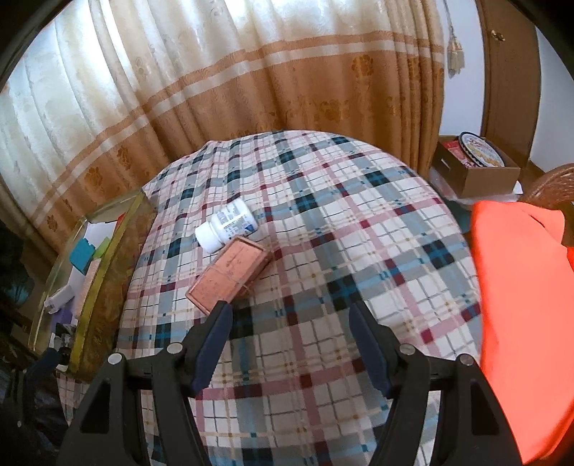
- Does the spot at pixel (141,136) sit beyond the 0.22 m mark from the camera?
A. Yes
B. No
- A.
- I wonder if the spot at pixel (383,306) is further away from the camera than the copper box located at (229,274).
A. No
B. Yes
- A.
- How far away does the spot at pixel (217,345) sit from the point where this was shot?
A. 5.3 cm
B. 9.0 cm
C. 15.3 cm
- B.
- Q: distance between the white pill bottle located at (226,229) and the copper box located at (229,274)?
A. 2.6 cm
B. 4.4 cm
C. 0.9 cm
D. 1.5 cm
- B.
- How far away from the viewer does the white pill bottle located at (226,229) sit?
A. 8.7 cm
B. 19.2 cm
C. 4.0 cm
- B.
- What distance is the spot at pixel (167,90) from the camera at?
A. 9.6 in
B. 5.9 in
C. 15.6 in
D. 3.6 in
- C.
